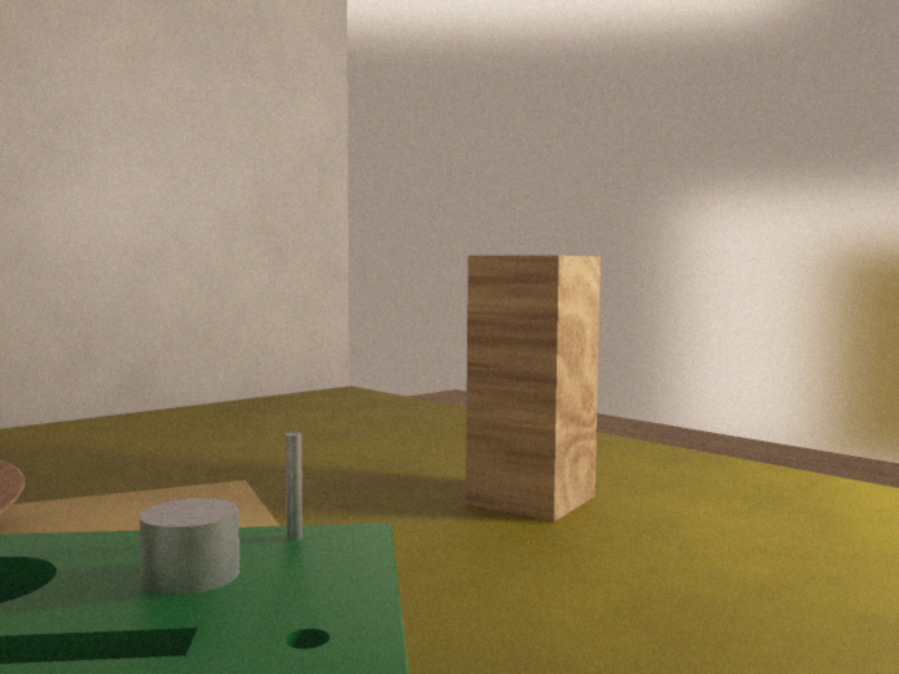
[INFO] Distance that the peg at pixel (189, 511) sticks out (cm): 1.9
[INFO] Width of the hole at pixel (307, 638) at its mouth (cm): 1.0
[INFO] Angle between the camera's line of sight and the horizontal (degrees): 5
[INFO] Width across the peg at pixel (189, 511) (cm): 2.6
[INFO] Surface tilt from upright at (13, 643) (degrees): 0
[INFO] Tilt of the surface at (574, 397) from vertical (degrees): 0
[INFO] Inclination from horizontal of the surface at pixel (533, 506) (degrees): 90
